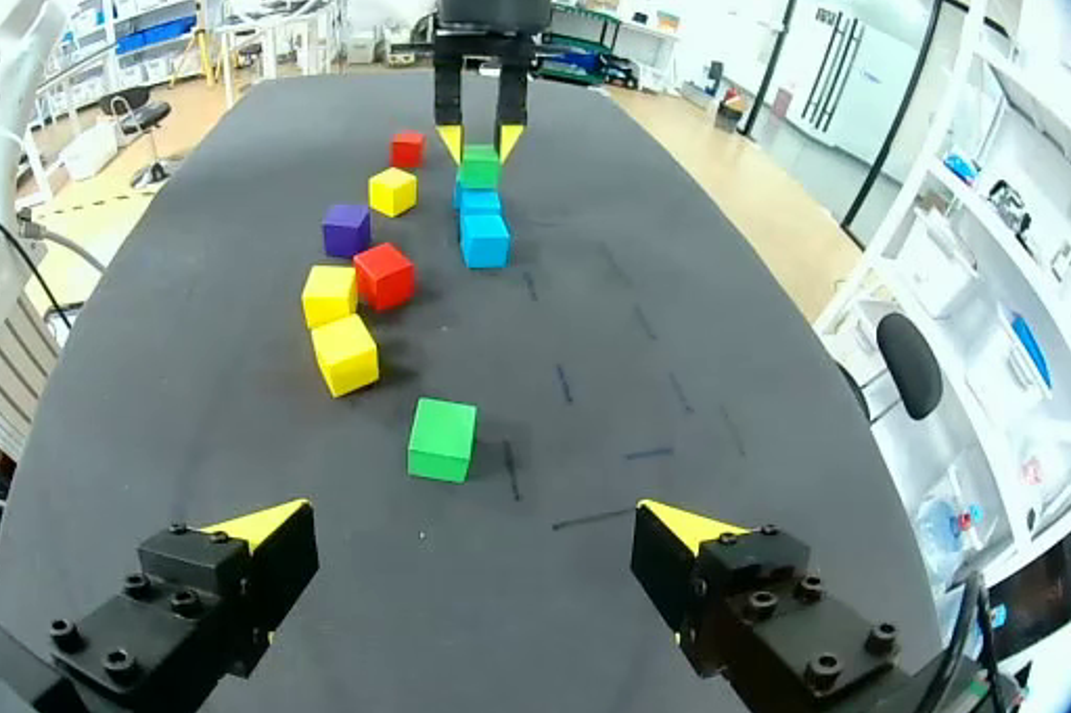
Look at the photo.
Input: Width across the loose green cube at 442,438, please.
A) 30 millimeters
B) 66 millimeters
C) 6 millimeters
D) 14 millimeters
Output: A
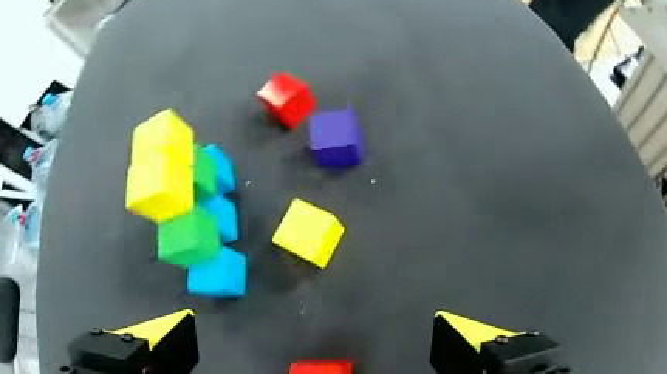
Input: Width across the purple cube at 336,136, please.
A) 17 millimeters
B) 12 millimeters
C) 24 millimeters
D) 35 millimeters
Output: D
